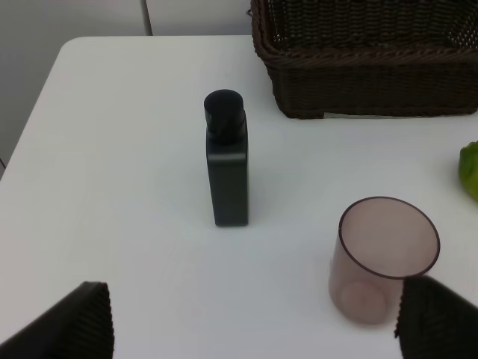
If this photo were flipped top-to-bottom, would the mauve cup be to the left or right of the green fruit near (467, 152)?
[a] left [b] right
a
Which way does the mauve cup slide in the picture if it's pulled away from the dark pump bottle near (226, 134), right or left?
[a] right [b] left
a
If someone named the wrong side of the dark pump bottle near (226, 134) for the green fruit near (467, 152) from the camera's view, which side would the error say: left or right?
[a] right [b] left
b
